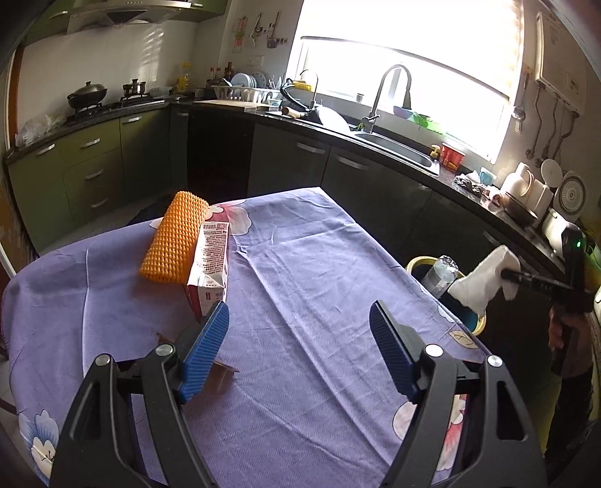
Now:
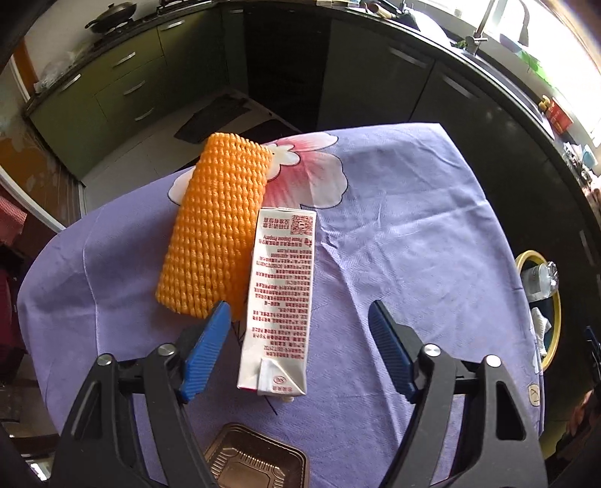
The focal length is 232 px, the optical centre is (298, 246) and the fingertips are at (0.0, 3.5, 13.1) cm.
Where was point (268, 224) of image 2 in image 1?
[205, 227]
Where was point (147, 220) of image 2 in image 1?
[136, 236]
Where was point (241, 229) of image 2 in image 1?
[192, 239]
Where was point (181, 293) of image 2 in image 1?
[157, 268]
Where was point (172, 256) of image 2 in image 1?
[153, 252]
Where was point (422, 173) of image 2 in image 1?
[301, 214]
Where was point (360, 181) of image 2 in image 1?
[260, 221]
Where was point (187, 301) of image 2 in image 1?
[160, 272]
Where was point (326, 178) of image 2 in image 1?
[239, 219]
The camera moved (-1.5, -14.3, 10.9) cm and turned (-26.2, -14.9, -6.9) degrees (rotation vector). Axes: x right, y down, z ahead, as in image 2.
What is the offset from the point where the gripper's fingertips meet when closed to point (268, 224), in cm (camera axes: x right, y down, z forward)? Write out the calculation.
Same point in image 1: (205, 227)
Lens distortion: small
With the camera's turn undone = (205, 227) rotated by (26.2, 14.9, 6.9) degrees = (271, 104)
Disparity in y = 104 - 224 = -120 px
Pixels from centre = 104 - 246 = -142 px
Depth = (focal length * move down - pixels from centre * move ahead) / disparity = (232 * (-14.3) - (-142) * 10.9) / (-120) = (-3317.6 - (-1547.8)) / (-120) = -1769.8 / (-120) = 14.7 cm
Right of the camera = (x - centre x) * depth / focal length = (268 - 298) * 14.7 / 232 = -1.9 cm
Down from the camera = (y - centre y) * depth / focal length = (224 - 246) * 14.7 / 232 = -1.4 cm
From the fingertips = (right, down, depth) - fingertips = (-1.9, -1.4, 14.7) - (0.0, 3.5, 13.1) = (-1.9, -4.9, 1.6) cm
Is that point where the fingertips would close? no
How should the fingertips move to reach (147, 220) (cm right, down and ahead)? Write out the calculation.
Same point in image 1: (136, 236)
Lens distortion: large, but it mostly cancels out here
With the camera's turn undone = (136, 236) rotated by (26.2, 14.9, 6.9) degrees = (207, 112)
Disparity in y = 112 - 220 = -108 px
Pixels from centre = 112 - 246 = -134 px
Depth = (focal length * move down - pixels from centre * move ahead) / disparity = (232 * (-14.3) - (-134) * 10.9) / (-108) = (-3317.6 - (-1460.6)) / (-108) = -1857 / (-108) = 17.2 cm
Right of the camera: about -13.3 cm
Down from the camera: about -2.3 cm
From the fingertips = (right, down, depth) - fingertips = (-13.3, -2.3, 17.2) - (0.0, 3.5, 13.1) = (-13.3, -5.8, 4.1) cm
Is that point where the fingertips would close? no
